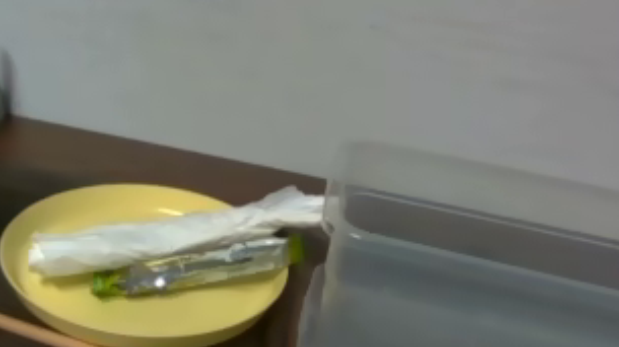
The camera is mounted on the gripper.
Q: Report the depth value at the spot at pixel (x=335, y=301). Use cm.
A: About 32.8 centimetres
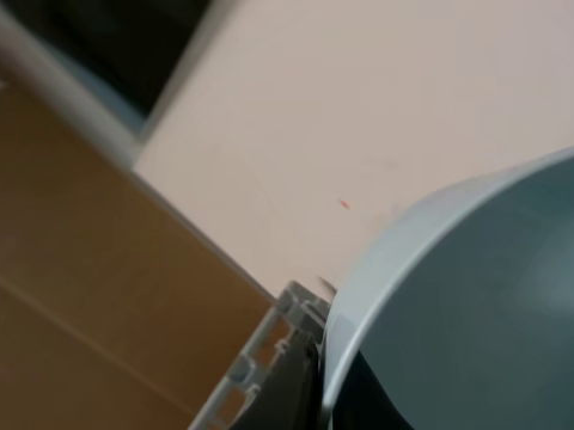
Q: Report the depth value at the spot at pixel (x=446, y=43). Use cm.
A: About 21.9 centimetres
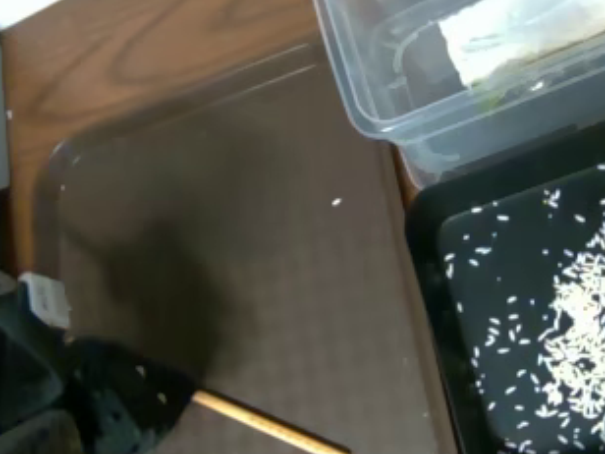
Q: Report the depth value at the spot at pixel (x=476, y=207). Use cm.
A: About 39.5 centimetres
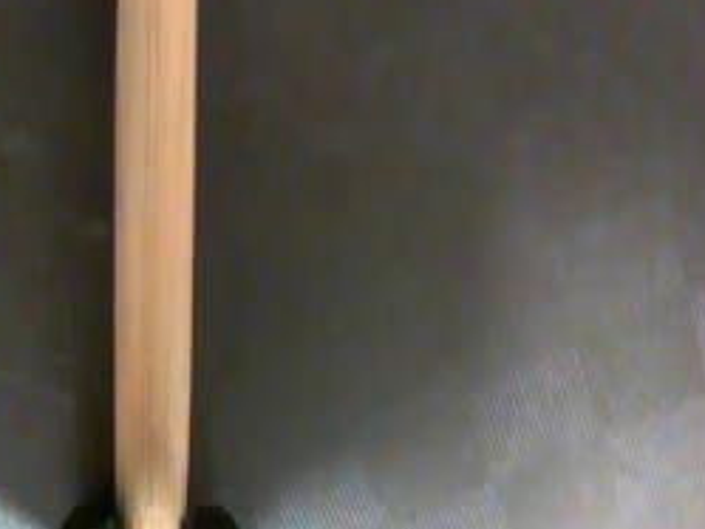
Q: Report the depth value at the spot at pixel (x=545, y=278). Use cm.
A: About 9.5 centimetres
